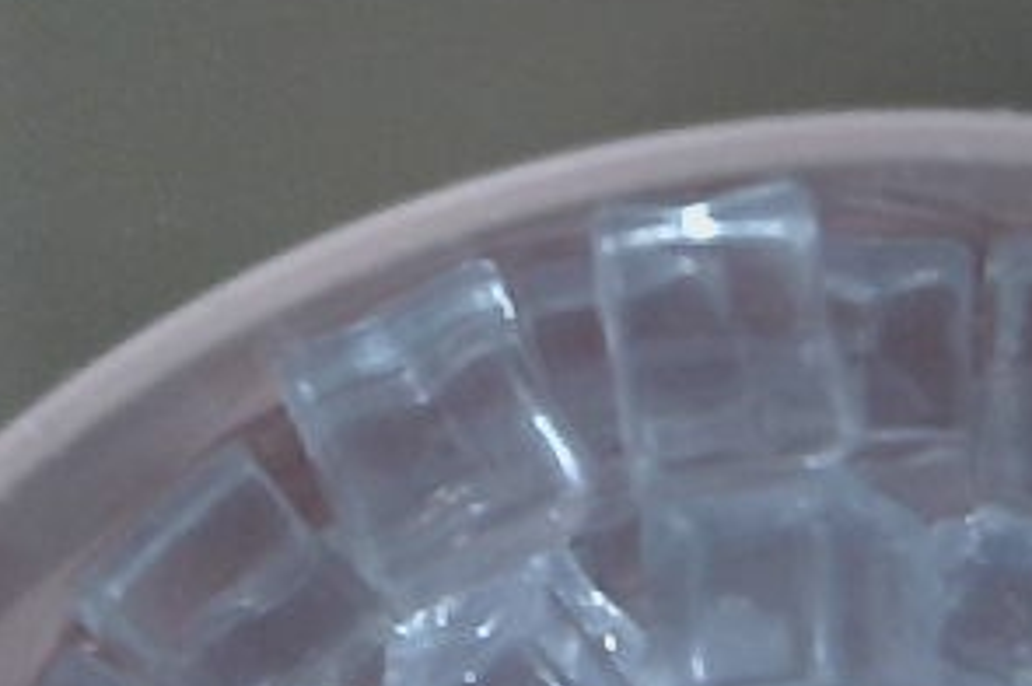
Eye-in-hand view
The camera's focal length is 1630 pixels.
(1) How much is the width of the ice at <449, 467>? Reply in plain English.
Solution: Around 2.3 cm, I'd say.
